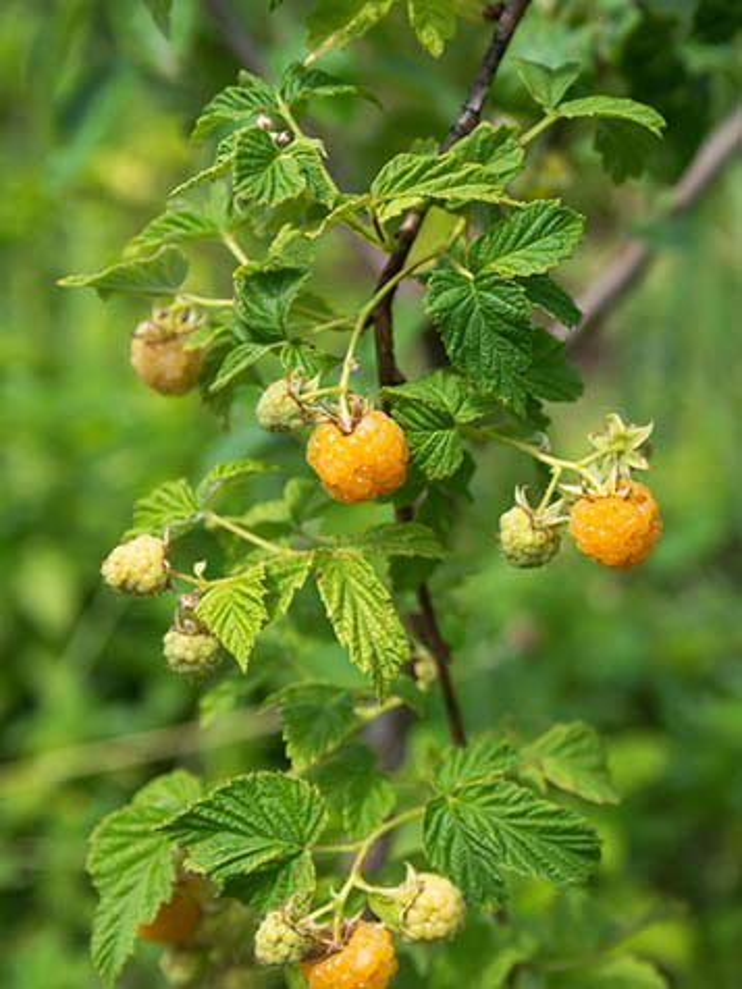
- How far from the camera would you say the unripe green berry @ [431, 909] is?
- 44.0 cm.
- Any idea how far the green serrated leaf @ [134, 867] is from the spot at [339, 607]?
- 8.3 cm.
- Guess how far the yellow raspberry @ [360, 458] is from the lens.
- 42.4 cm.
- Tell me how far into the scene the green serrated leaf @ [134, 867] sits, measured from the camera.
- 48.5 cm.
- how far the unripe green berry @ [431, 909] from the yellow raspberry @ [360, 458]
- 8.5 cm.
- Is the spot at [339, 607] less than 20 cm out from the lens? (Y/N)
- N.
